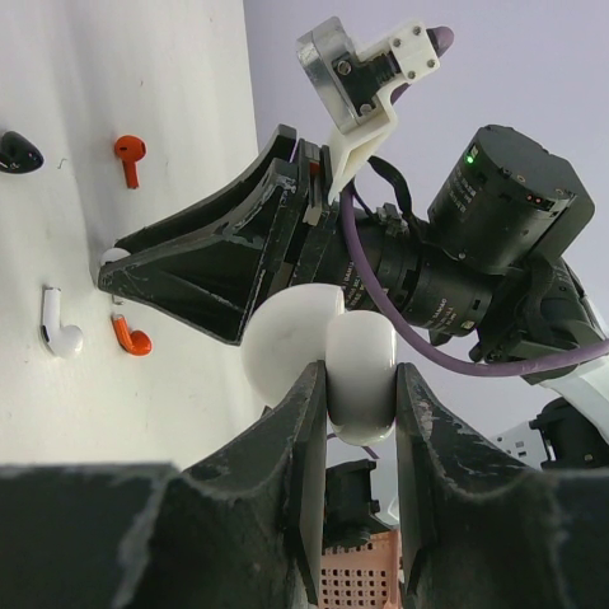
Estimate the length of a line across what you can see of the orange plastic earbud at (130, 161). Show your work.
Real size ≈ 3.1 cm
Opposite edges: (130, 135), (130, 187)
Apparent size = 187 - 135 = 52 px
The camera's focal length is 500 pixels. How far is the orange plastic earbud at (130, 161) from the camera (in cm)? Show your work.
Distance = focal length * real size / apparent size = 500 * 3.1 / 52 = 29.8 cm
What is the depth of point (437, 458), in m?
0.080
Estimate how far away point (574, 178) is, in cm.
24.8
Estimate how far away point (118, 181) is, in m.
0.292
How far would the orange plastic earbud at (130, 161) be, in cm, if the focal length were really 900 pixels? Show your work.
Distance = focal length * real size / apparent size = 900 * 3.1 / 52 = 53.7 cm
